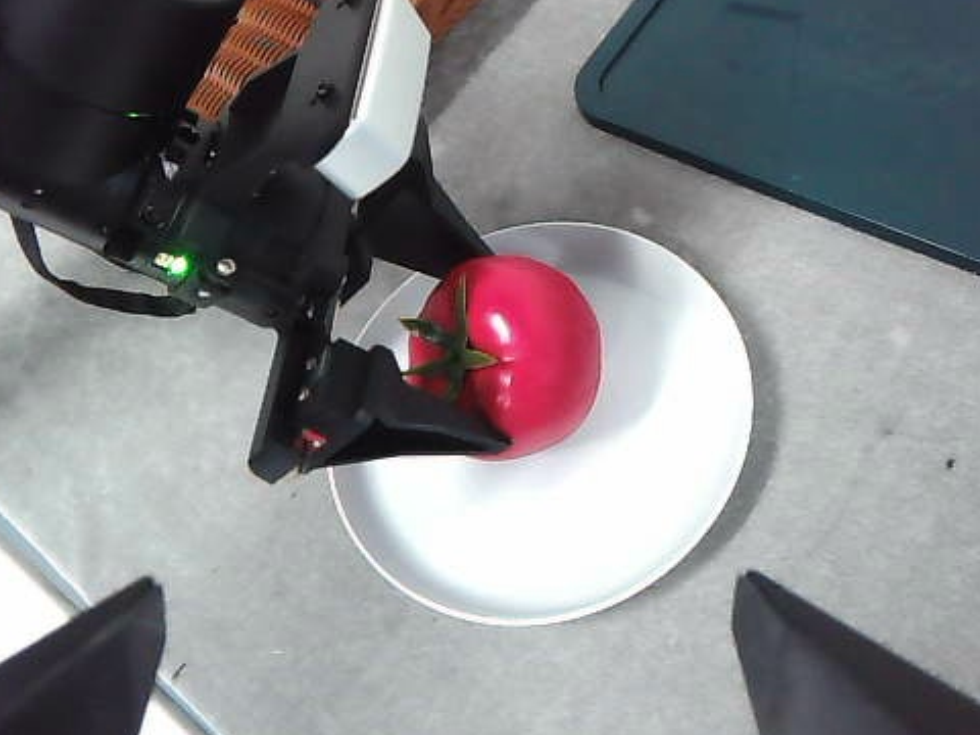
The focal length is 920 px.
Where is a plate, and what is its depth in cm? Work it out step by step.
Location: (548, 537)
Edge pixels: (443, 613), (681, 259)
Span in pixels = sqrt((681 - 443)^2 + (613 - 259)^2) = 427 px
Real span: about 18.0 cm
Distance from the camera = focal length * real span / span in pixels = 920 * 18.0 / 427 = 38.8 cm
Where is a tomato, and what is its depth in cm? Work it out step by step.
Location: (503, 333)
Edge pixels: (443, 279), (580, 424)
Span in pixels = sqrt((580 - 443)^2 + (424 - 279)^2) = 199 px
Real span: about 7.6 cm
Distance from the camera = focal length * real span / span in pixels = 920 * 7.6 / 199 = 35.1 cm
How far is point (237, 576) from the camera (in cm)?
42.3
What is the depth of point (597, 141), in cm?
46.2
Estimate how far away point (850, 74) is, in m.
0.427
